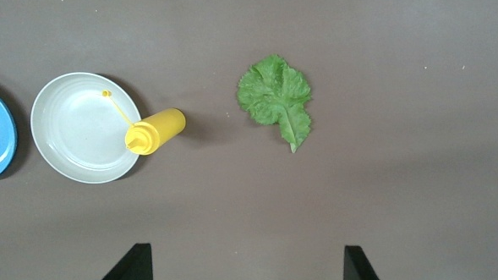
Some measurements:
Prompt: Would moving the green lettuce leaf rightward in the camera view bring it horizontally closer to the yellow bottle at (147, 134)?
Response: no

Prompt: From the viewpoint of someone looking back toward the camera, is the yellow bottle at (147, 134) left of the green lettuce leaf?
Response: no

